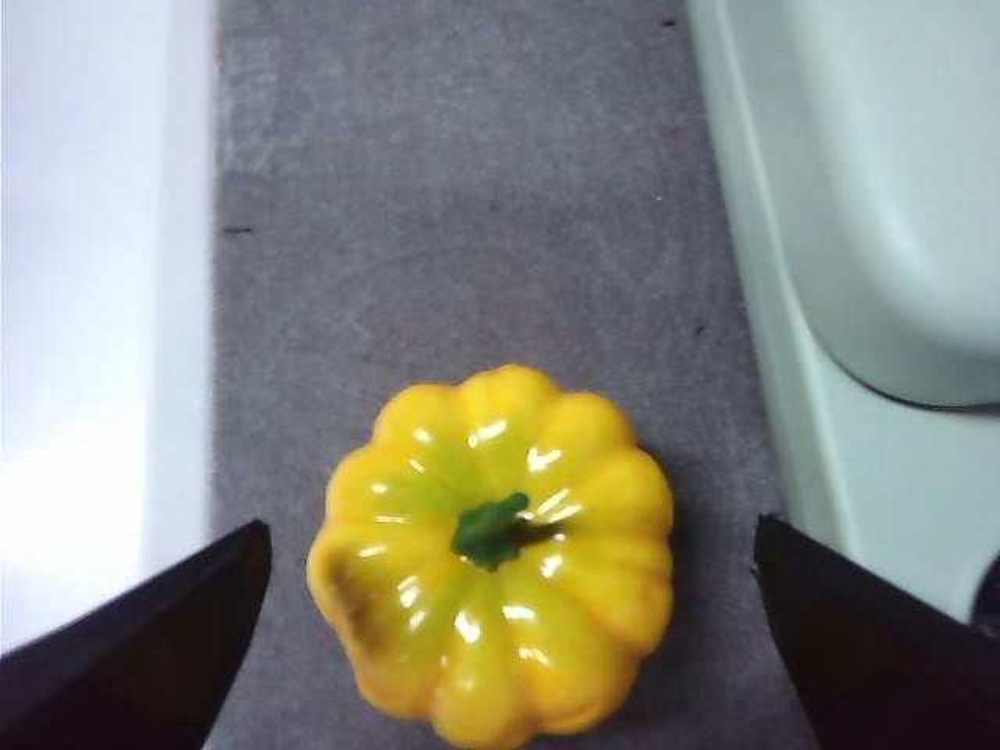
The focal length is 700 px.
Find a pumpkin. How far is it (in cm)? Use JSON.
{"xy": [492, 547], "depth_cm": 13.3}
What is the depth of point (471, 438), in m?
0.144
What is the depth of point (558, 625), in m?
0.126
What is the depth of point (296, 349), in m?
0.207
